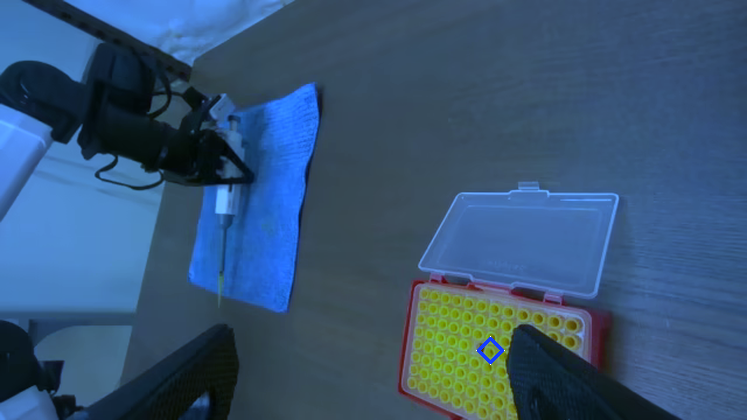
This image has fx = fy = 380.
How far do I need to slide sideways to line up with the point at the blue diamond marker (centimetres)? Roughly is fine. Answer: right 7 cm
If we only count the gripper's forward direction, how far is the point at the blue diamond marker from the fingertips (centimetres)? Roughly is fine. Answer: around 10 cm
